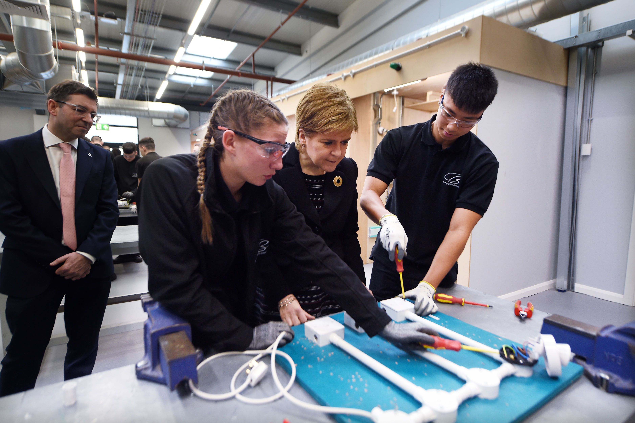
Depth of the clear safety glasses at x=264, y=145 from the viewer? No need to be exact. Tell me briefly.
Its depth is about 98 centimeters.

How long is the clear safety glasses at x=264, y=145 in actual size? No need to be exact. Tell me briefly.
I make the clear safety glasses at x=264, y=145 about 18 centimeters.

depth from camera for the grey work glove at x=408, y=335
No need to be exact. Tell me briefly.
Looks like 89 centimeters.

